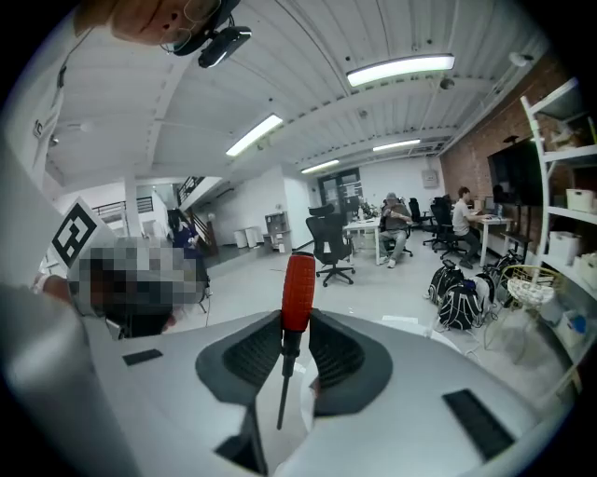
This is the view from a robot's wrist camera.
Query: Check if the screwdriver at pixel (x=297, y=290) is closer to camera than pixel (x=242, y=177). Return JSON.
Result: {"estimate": true}
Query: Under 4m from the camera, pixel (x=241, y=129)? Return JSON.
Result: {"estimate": true}
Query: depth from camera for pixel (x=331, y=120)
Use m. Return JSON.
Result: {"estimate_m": 2.122}
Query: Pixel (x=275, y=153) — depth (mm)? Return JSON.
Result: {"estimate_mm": 3145}
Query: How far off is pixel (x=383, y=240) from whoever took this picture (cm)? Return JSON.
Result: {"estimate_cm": 242.3}
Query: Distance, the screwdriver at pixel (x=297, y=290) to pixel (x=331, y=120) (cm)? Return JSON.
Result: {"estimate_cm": 312.0}
